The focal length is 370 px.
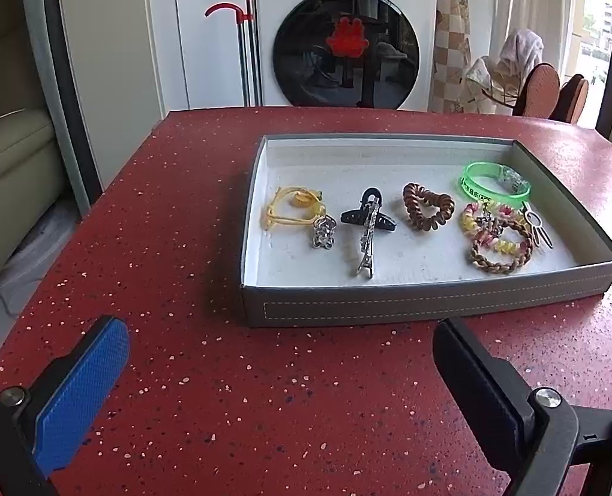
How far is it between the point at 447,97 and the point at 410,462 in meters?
1.378

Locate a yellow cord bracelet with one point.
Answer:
[291, 205]

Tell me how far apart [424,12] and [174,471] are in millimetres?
1316

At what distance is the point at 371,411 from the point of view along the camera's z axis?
18.5cm

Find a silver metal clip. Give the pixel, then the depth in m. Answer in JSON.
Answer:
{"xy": [368, 229], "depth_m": 0.268}

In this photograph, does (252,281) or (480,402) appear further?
(252,281)

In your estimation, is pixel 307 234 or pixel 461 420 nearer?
pixel 461 420

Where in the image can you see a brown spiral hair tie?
(428, 206)

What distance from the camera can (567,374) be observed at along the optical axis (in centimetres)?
18.7

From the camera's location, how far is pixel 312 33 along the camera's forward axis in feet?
3.424

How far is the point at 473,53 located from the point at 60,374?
154.4 centimetres

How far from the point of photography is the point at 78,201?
3.570 ft

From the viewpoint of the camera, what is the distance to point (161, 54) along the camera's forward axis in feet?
2.827

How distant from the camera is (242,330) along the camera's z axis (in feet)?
0.745

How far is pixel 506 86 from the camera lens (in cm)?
90.9

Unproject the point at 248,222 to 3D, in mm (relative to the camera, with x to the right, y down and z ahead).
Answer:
(-39, -17, 251)

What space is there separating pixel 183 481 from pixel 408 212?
25.5 cm

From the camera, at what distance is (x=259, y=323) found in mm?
224

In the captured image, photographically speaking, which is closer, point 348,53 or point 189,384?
point 189,384

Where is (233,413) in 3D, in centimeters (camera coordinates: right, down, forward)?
(-3.8, 9.0, 18.3)

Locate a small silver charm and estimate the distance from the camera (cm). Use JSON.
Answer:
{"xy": [324, 233], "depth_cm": 28.2}
